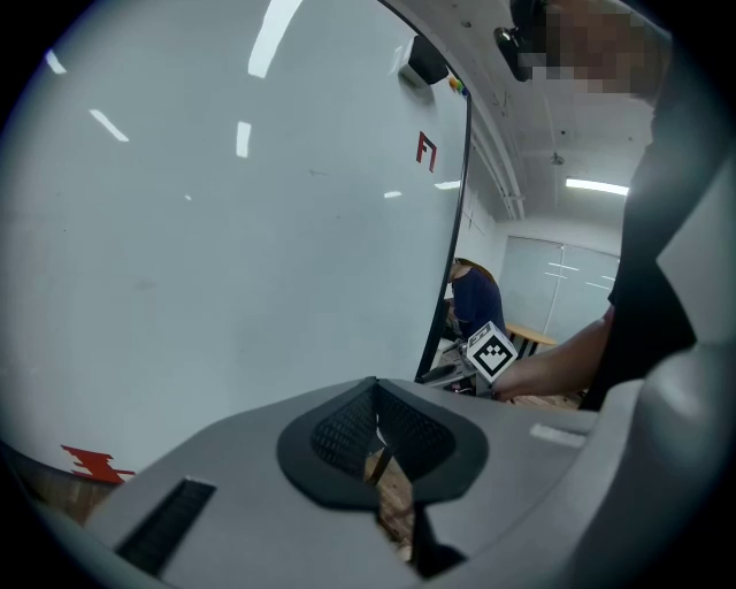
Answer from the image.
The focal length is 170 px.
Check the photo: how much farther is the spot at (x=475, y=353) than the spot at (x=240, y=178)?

143 mm more distance.

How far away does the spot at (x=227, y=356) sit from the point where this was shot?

About 135 mm.

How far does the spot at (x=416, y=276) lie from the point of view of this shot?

Estimated at 287 mm.

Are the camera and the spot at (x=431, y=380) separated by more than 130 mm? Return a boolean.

True

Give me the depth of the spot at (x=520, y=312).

It's roughly 2591 mm from the lens.

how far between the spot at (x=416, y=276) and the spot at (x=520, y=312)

Just about 3551 mm.

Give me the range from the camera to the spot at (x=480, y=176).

Looks like 2208 mm.

